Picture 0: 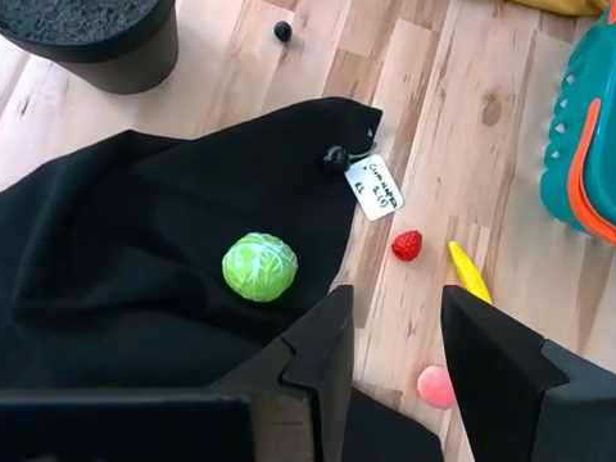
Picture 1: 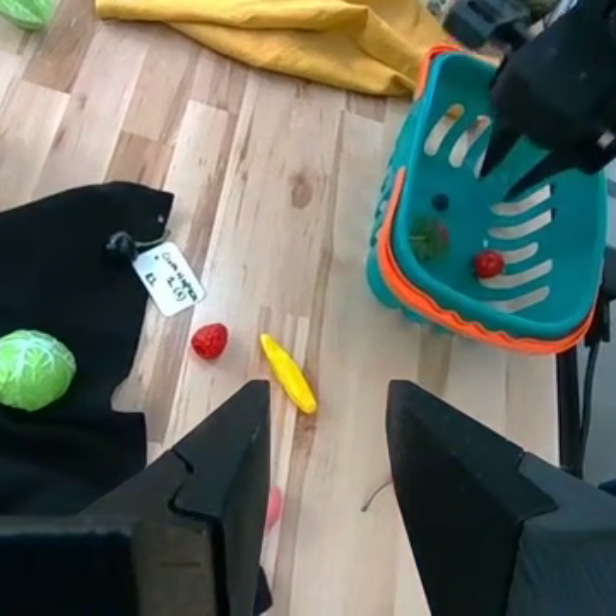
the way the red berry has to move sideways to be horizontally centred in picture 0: left.
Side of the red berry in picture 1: right.
